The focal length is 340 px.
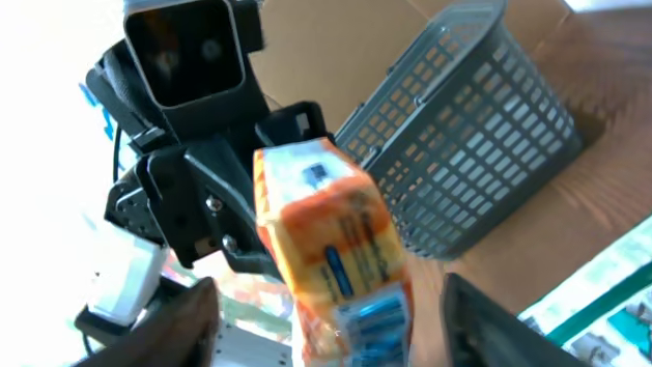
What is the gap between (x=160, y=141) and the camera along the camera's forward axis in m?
0.25

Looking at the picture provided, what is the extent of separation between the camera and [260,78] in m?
0.85

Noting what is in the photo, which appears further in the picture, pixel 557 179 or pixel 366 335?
pixel 557 179

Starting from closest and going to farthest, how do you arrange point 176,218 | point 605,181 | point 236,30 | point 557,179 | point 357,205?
1. point 357,205
2. point 236,30
3. point 176,218
4. point 605,181
5. point 557,179

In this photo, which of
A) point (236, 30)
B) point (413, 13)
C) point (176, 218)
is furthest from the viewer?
point (413, 13)

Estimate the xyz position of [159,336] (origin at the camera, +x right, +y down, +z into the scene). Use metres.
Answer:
(-0.032, 0.029, 0.063)

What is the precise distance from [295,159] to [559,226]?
0.55 m

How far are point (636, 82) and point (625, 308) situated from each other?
0.38 meters

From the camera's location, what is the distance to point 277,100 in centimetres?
87.4

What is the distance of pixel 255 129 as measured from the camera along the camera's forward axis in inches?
6.52

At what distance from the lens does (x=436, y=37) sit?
2.257ft

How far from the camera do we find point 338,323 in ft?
0.22

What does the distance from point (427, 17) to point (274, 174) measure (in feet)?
2.78

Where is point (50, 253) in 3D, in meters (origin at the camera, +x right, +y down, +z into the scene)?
(-0.880, 0.224, 1.060)

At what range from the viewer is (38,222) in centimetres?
102.3

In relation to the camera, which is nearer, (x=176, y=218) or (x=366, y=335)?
(x=366, y=335)

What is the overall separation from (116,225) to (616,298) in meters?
0.52

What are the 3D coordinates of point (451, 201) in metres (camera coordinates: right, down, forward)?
(0.209, 0.030, 0.560)

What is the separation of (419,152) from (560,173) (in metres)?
0.25

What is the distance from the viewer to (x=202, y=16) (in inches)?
5.48

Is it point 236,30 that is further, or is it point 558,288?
point 558,288

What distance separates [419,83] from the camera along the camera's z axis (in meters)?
0.75

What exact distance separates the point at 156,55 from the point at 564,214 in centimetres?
57.2
